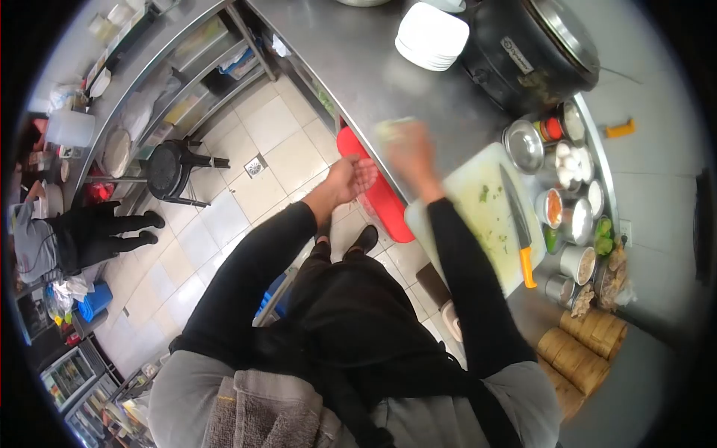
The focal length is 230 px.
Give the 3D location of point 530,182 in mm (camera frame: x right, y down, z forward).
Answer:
(531, -139, 566)

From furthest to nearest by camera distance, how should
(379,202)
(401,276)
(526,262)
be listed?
(401,276)
(379,202)
(526,262)

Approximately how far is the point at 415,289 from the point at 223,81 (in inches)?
70.36

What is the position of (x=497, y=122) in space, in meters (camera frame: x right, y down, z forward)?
(0.417, -0.317, 0.557)

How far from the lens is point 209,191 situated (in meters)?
1.287

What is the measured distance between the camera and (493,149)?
1.634ft

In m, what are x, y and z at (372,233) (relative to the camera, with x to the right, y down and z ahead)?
(0.072, 0.034, 1.306)

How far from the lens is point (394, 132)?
18.87 inches

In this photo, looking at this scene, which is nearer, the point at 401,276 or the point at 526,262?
the point at 526,262

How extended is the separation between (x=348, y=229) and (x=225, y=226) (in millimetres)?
804

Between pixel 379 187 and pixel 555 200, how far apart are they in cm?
57.4

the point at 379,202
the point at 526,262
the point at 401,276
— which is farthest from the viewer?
the point at 401,276

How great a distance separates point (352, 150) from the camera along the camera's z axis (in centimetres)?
79.3

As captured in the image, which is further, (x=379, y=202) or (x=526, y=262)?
(x=379, y=202)

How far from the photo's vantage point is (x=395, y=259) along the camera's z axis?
140.8 centimetres

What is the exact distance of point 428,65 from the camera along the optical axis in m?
0.431

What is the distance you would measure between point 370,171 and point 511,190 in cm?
37.7

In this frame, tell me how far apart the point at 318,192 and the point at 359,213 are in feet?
3.044

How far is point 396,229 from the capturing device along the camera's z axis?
812mm

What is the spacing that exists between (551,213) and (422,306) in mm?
1135

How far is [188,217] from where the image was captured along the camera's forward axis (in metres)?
1.308

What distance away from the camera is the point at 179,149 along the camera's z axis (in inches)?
34.07
